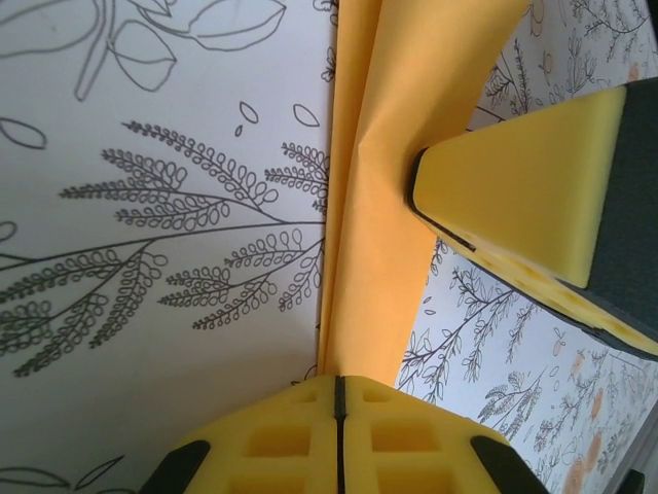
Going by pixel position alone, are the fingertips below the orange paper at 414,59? Yes.
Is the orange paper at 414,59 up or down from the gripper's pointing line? Up.
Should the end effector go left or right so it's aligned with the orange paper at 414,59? Right.
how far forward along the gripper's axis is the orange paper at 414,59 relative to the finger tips 1.2in.
